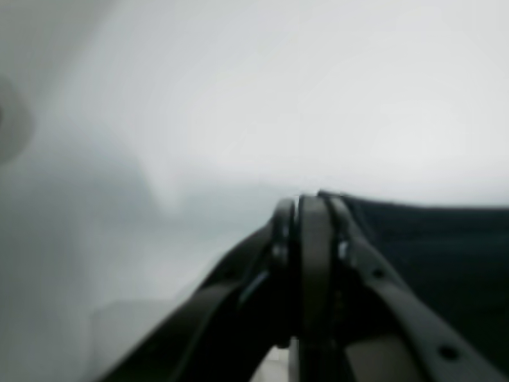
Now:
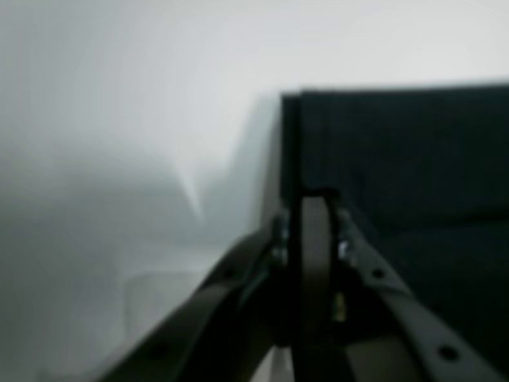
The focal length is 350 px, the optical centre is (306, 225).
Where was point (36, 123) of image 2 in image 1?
[60, 264]
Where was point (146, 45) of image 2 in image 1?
[169, 204]
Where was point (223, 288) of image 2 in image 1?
on the gripper
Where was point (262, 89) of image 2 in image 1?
hidden
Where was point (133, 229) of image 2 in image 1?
hidden
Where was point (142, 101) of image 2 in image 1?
[162, 252]
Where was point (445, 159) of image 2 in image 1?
hidden
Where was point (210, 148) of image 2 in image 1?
hidden
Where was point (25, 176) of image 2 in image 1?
[43, 312]
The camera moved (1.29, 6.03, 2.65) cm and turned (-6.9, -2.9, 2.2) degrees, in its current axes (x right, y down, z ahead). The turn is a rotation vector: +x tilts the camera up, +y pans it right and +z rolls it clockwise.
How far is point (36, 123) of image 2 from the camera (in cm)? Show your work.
In image 1: (60, 264)
Lens distortion: small
Without the rotation = (60, 264) rotated by (6.9, 2.9, -2.2) degrees = (88, 230)
Parallax in y = 230 - 123 = 107 px
Pixels from centre = 230 - 225 = 5 px
Depth = (focal length · move down - pixels from centre · move ahead) / parallax = (350 · 6.03 - 5 · 2.65) / 107 = (2110.5 - 13.25) / 107 = 2097.25 / 107 = 19.6 cm
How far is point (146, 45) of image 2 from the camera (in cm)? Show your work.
In image 1: (169, 204)
Lens distortion: small
Without the rotation = (169, 204) rotated by (6.9, 2.9, -2.2) degrees = (186, 167)
Parallax in y = 167 - 45 = 122 px
Pixels from centre = 167 - 225 = -58 px
Depth = (focal length · move down - pixels from centre · move ahead) / parallax = (350 · 6.03 - (-58) · 2.65) / 122 = (2110.5 - (-153.7)) / 122 = 2264.2 / 122 = 18.6 cm
